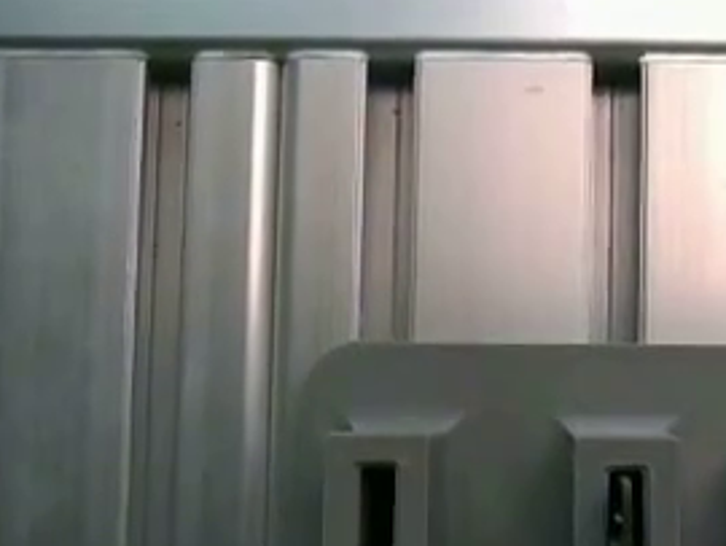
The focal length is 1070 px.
Query: Report the depth value at the spot at pixel (224, 170). A rough figure will do.
Result: 19 cm.
Query: Where along the depth axis is the spot at pixel (302, 216), counting from the camera? A rough figure will do.
Result: 19 cm.
Query: How far into the scene is the spot at pixel (162, 143), counting from the camera? A rough figure will do.
Result: 20 cm.
Query: Tell me if the spot at pixel (165, 205) is beyond 9 cm from the camera.
Result: Yep.
Query: camera to the spot at pixel (711, 28) distance pls
A rough figure will do.
Result: 18 cm.
